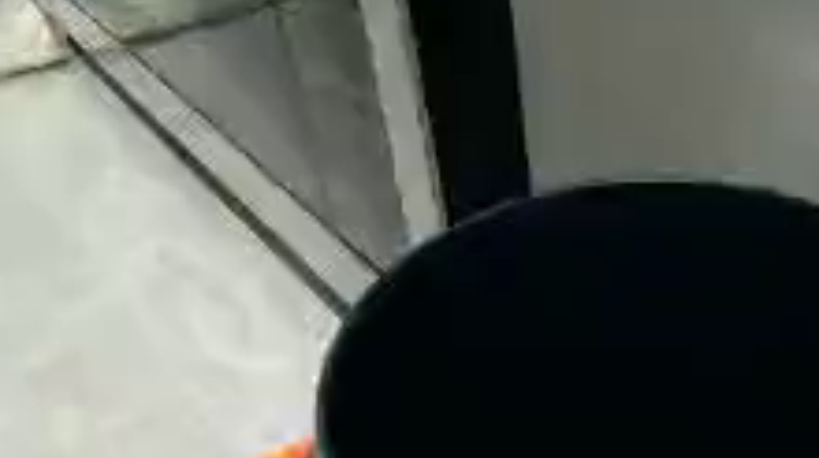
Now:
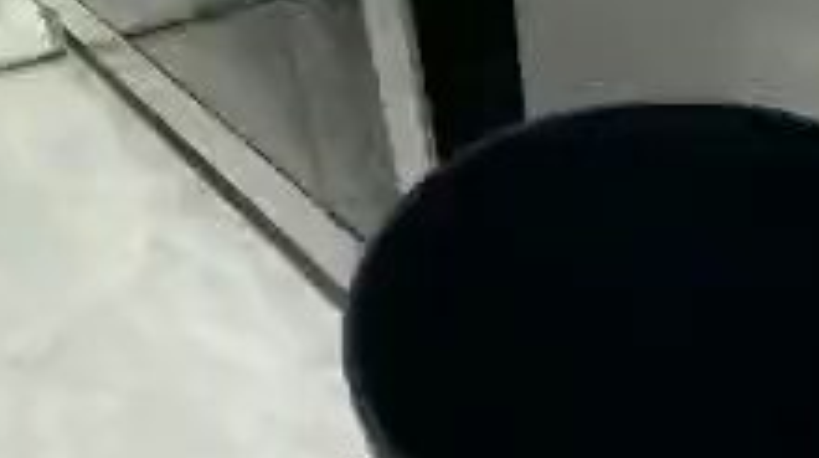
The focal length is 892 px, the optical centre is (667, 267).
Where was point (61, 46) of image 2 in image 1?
[65, 53]
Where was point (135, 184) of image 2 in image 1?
[143, 194]
